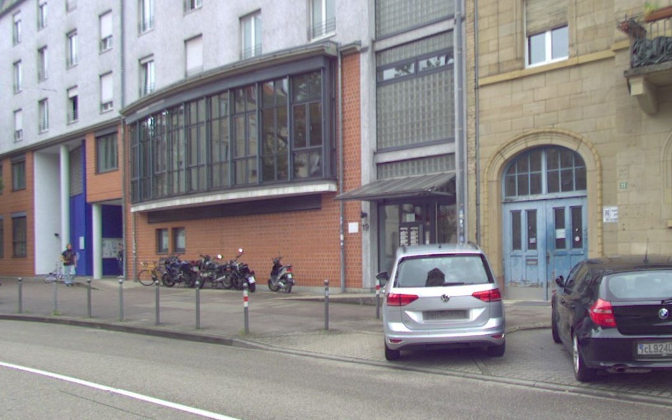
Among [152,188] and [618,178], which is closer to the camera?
[618,178]

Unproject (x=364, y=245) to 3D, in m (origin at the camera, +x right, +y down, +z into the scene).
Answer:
(0.86, 1.01, 18.46)

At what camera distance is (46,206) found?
37.0m

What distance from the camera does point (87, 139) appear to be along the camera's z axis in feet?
104

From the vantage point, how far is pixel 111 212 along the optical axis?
33.4 m

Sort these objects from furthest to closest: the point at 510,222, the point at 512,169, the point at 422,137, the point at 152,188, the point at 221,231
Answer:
the point at 152,188
the point at 221,231
the point at 422,137
the point at 512,169
the point at 510,222

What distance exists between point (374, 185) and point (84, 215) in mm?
19845

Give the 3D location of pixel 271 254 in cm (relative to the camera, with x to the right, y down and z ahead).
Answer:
(-214, 148, 2150)

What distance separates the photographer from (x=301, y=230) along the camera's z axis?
20499mm

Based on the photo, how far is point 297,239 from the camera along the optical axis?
2065 cm

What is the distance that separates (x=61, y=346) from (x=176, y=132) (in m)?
13.4

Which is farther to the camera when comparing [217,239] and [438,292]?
[217,239]

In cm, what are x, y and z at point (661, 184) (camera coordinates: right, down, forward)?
(657, -51, 1224)

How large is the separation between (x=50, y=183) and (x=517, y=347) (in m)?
33.8

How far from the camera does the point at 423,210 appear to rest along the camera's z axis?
1734 centimetres

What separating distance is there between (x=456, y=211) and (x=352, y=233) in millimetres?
3157

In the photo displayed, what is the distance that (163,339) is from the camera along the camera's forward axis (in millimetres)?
12899

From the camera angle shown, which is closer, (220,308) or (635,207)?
(635,207)

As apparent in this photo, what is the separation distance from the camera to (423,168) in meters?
17.7

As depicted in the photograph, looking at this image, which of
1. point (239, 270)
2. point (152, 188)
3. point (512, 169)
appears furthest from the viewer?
point (152, 188)

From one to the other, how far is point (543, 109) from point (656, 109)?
111 inches

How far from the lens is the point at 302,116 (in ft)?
78.8

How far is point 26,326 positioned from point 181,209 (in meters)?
9.86
